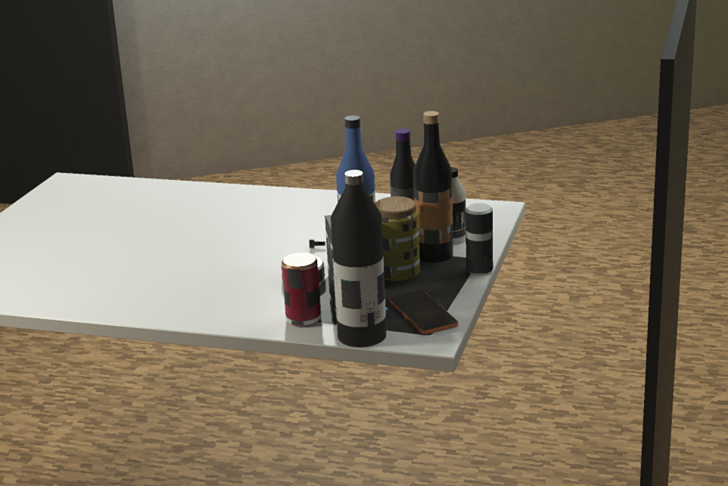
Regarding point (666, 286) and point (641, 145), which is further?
point (641, 145)

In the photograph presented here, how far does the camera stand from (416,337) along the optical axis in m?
2.305

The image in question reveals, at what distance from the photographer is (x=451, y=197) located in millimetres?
2566

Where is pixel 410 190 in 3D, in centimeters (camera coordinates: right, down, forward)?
(9.6, -10.9, 266.3)

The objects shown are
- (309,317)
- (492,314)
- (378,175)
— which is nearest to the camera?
(309,317)

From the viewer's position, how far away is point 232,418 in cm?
354.3

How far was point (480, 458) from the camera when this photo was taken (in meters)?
3.306

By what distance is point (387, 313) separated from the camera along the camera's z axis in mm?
2381

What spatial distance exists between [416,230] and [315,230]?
349 mm

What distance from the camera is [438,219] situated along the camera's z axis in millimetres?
2557

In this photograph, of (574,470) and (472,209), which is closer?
(472,209)

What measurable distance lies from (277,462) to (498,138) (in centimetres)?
259.1

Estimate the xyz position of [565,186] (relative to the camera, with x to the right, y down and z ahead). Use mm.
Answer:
(784, -220, 5023)

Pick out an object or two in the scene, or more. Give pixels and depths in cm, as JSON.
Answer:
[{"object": "bottle", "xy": [358, 266], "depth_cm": 221.6}]

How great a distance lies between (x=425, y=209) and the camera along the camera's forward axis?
2.553m

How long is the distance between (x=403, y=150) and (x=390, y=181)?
0.243 feet

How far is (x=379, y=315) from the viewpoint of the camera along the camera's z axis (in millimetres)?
2271

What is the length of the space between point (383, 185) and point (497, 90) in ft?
2.537
